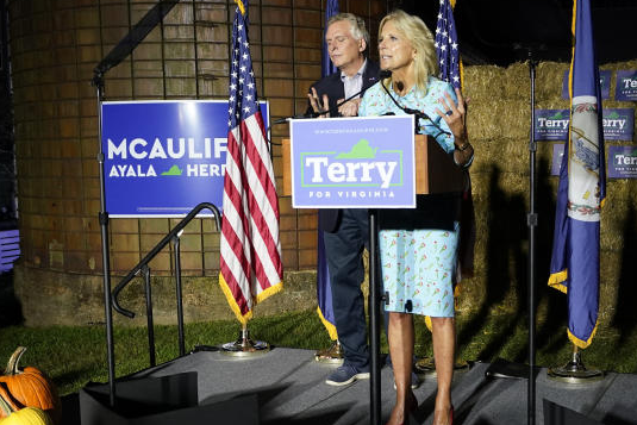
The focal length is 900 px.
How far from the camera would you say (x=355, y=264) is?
502cm

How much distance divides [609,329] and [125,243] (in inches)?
169

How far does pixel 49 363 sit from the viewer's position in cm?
725

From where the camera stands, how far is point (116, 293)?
4.01 meters

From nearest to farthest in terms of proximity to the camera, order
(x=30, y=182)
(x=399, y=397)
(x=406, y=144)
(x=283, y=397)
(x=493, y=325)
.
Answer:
(x=406, y=144)
(x=399, y=397)
(x=283, y=397)
(x=493, y=325)
(x=30, y=182)

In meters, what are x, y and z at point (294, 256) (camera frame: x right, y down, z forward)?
(-0.21, 0.41, 8.30)

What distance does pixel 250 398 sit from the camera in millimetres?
3325

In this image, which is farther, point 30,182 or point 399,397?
point 30,182

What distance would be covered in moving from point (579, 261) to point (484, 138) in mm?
3011

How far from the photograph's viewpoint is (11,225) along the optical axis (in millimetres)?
19279

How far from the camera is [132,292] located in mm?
8367

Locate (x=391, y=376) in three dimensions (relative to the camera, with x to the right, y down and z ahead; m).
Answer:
(0.41, 0.93, 5.02)

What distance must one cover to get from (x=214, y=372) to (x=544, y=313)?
343cm

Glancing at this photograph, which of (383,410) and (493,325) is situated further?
(493,325)

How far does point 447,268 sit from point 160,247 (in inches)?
55.8

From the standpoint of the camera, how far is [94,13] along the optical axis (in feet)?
27.4

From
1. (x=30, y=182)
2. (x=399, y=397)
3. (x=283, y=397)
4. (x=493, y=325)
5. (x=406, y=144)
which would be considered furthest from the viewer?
(x=30, y=182)

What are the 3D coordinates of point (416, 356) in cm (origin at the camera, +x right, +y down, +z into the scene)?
(63, 94, 578)

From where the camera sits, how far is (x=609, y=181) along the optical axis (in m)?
7.30

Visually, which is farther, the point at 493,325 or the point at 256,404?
the point at 493,325

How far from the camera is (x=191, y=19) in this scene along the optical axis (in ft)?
27.0

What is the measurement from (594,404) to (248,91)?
3.02m

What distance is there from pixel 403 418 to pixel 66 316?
5.52 meters
